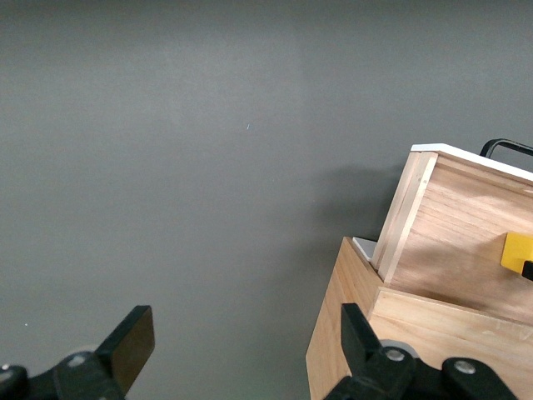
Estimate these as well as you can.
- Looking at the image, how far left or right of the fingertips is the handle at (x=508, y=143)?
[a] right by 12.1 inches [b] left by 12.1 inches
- a
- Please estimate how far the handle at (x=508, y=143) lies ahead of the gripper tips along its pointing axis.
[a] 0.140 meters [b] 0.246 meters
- b
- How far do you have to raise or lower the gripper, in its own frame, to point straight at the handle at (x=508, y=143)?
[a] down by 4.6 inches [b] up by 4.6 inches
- b
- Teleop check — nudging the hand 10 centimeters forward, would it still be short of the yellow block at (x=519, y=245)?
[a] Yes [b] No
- a
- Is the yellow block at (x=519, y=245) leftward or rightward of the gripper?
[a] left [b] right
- b
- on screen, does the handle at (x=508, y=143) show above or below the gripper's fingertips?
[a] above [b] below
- a
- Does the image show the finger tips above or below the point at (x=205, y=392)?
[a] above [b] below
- a
